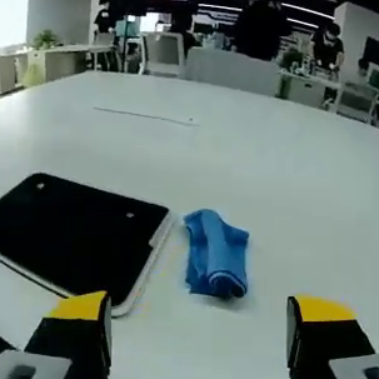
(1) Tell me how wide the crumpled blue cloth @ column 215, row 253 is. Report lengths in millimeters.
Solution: Around 58 mm, I'd say.
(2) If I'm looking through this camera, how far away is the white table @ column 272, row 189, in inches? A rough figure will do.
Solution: Maybe 16 in.
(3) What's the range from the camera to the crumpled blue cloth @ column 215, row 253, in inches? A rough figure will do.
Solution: The camera is 9 in from the crumpled blue cloth @ column 215, row 253.
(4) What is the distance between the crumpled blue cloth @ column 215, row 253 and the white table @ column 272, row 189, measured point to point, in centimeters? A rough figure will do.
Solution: Somewhere around 21 cm.
